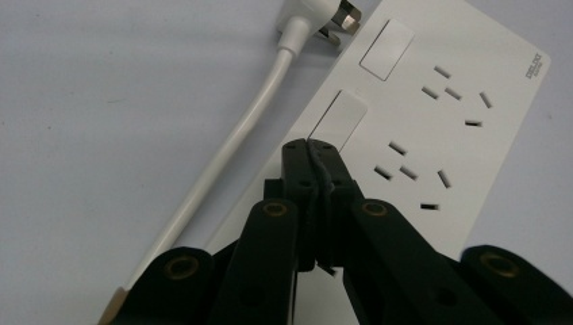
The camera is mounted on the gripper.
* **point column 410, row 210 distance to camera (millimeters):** 118
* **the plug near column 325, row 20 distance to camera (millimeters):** 129
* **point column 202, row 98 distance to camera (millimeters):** 143
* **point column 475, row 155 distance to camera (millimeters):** 125
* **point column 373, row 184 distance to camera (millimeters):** 118
